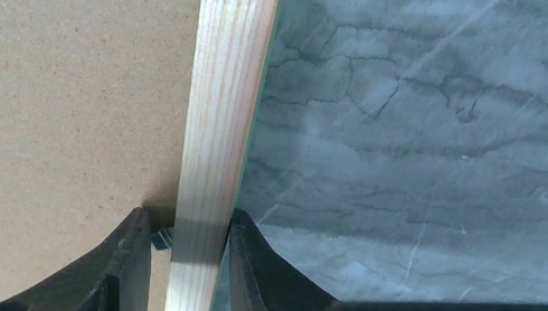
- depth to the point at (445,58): 11.6 centimetres
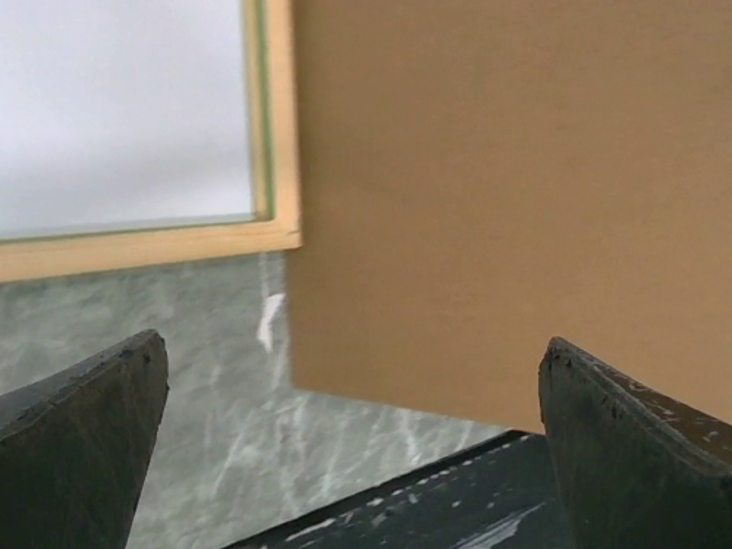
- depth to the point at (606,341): 25.3 centimetres
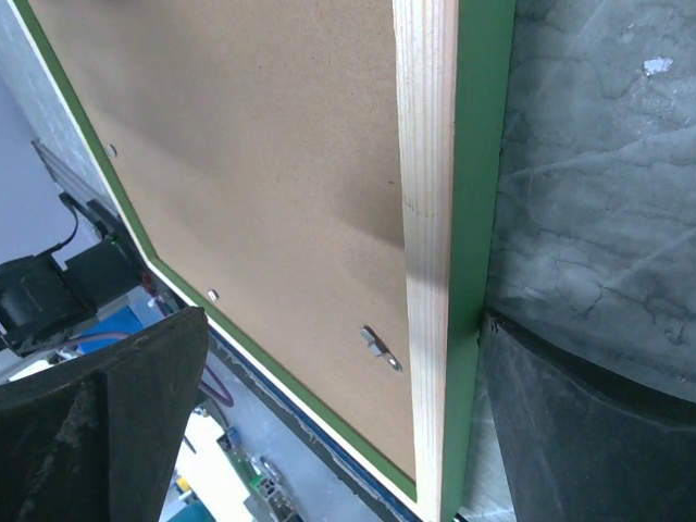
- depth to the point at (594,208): 10.2 centimetres
